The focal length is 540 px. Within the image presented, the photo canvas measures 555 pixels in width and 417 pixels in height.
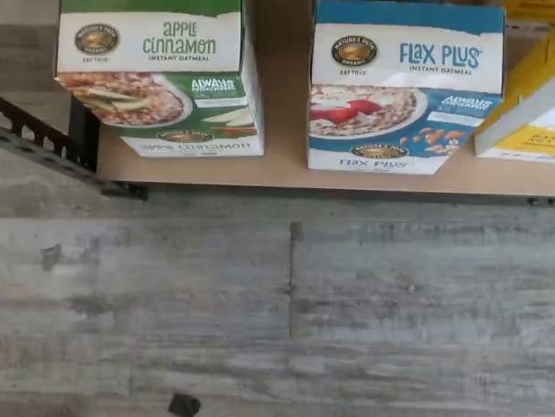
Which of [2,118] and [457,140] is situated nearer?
[457,140]

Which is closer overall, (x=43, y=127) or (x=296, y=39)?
(x=43, y=127)

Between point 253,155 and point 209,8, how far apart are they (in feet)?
0.654

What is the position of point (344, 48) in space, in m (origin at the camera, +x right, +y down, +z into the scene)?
(0.044, -0.104, 0.357)

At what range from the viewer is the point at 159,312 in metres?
0.625

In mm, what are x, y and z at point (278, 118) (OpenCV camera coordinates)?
(1, -92, 562)

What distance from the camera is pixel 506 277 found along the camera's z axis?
1.987ft

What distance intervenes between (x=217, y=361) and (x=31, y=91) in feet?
1.289

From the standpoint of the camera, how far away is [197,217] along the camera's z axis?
0.637 meters

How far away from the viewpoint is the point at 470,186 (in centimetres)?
54.9

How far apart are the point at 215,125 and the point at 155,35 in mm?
98

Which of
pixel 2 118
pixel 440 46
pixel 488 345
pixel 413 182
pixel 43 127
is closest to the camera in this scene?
pixel 440 46

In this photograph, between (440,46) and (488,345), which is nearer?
(440,46)

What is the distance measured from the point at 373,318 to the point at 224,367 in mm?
176

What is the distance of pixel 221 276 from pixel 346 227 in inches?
6.11

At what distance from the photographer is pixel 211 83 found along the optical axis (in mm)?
368

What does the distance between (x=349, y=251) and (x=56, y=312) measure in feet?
1.130

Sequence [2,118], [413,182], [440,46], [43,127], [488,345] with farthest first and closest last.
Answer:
1. [2,118]
2. [488,345]
3. [413,182]
4. [43,127]
5. [440,46]

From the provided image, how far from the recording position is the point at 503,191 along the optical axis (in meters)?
0.547

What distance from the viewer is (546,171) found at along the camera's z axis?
1.782 ft

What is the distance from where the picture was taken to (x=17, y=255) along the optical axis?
0.646 metres

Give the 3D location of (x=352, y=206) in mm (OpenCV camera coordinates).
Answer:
(87, -2, 627)

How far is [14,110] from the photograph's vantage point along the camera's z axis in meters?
0.431
